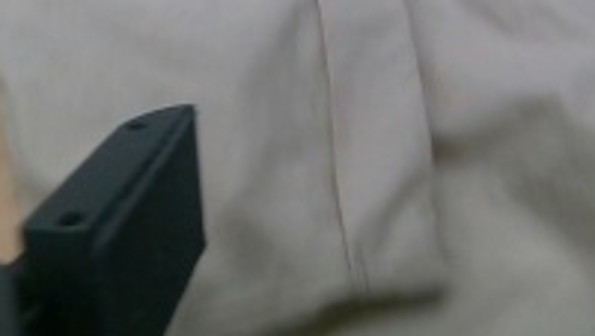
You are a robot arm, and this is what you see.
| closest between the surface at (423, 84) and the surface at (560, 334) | surface at (560, 334) |
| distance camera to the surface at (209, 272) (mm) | 118 |
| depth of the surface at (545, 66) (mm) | 141 |
